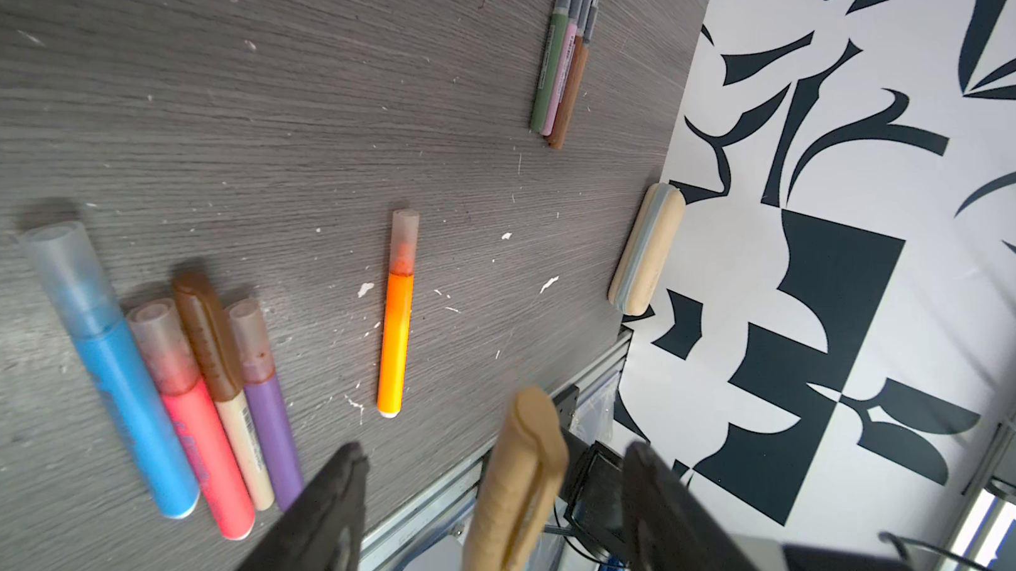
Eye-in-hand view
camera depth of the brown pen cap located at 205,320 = 0.171 m
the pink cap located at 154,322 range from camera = 0.159 m
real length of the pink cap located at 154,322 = 0.037 m
